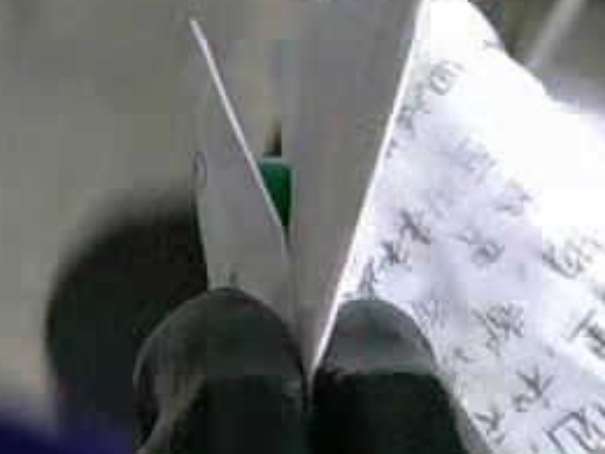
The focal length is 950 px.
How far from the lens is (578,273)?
108mm

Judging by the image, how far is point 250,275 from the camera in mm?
102

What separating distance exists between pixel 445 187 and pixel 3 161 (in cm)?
78.9

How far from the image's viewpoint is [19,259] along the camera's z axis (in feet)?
2.654

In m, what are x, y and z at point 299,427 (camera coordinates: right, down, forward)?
(0.000, 0.014, 0.066)

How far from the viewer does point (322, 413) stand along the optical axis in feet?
0.239

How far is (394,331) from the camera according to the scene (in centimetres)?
8.8

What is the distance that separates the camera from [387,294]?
0.117 metres

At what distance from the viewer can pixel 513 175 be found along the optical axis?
4.43 inches

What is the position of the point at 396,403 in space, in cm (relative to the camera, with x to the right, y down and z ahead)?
(0.7, 1.3, 6.9)

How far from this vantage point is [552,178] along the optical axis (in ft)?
0.366

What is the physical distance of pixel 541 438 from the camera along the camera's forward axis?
11.4cm

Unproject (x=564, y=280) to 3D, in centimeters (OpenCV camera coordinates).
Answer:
(2.9, 0.6, 10.9)
